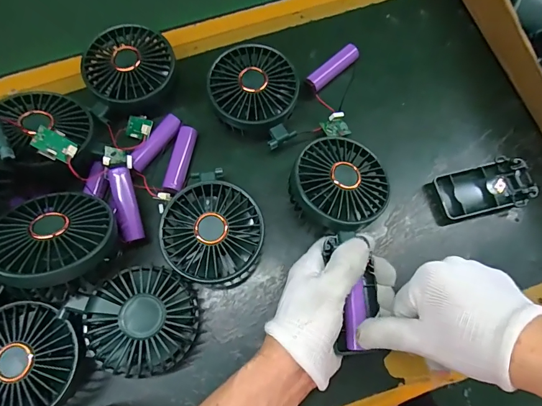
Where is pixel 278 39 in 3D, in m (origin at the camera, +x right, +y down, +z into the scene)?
(0.009, -0.185, 0.418)

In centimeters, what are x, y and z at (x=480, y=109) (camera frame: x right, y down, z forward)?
(22.8, -10.2, 40.2)

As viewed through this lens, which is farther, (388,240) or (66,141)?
(388,240)

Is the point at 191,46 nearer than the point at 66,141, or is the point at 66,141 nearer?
the point at 66,141

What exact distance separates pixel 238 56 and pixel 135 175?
15.5cm

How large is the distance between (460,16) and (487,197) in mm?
225

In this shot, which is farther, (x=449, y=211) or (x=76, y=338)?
(x=449, y=211)

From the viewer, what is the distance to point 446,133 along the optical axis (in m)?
0.391

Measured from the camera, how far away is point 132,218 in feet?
1.067

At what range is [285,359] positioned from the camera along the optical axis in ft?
0.847

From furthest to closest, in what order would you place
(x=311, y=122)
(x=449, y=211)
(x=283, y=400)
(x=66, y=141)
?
(x=311, y=122), (x=449, y=211), (x=66, y=141), (x=283, y=400)

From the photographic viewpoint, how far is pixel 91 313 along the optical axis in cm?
28.1

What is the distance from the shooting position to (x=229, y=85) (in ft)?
1.172

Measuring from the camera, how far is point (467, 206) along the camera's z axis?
0.358 meters

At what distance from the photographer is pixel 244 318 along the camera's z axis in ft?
1.070

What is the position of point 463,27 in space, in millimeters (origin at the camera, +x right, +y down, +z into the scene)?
(223, -204, 429)

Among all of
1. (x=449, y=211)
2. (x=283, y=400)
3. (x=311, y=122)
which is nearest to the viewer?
(x=283, y=400)

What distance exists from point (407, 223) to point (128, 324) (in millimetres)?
266

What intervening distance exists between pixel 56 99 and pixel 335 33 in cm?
30.0

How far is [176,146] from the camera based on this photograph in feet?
1.186

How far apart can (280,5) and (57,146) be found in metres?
0.292

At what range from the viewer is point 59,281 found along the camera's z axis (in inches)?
10.05

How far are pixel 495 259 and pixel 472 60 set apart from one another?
225 mm
